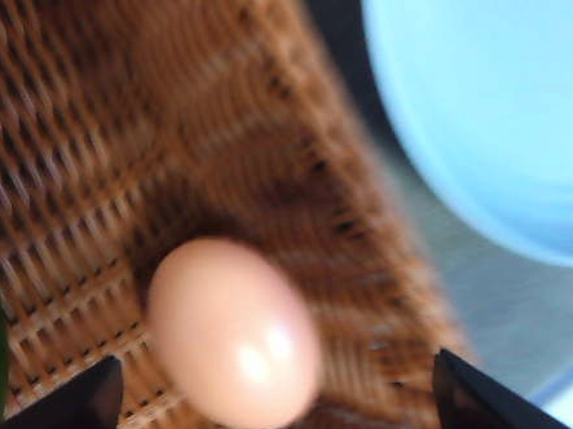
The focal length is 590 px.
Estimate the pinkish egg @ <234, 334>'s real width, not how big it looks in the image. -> ~6.0 cm
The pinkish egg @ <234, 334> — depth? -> ~15.9 cm
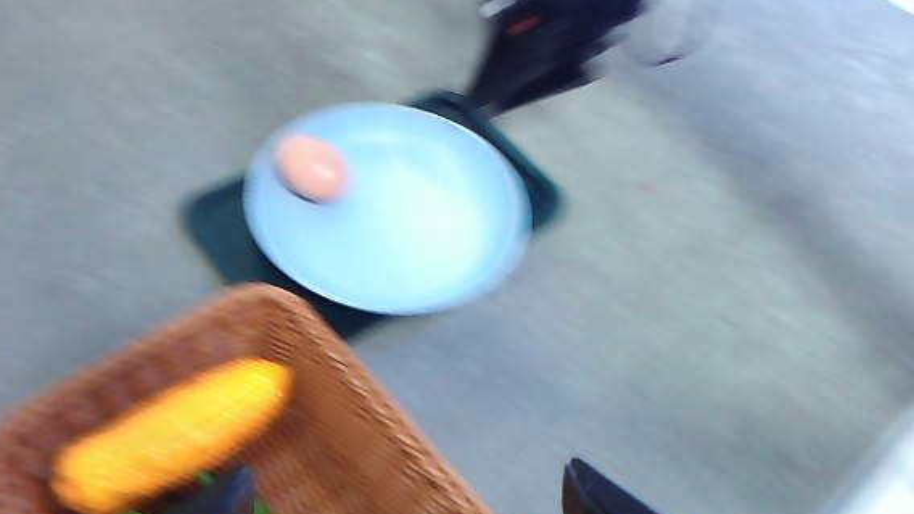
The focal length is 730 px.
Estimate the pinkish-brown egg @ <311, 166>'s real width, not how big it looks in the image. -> ~5.9 cm
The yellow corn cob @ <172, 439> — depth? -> ~40.0 cm
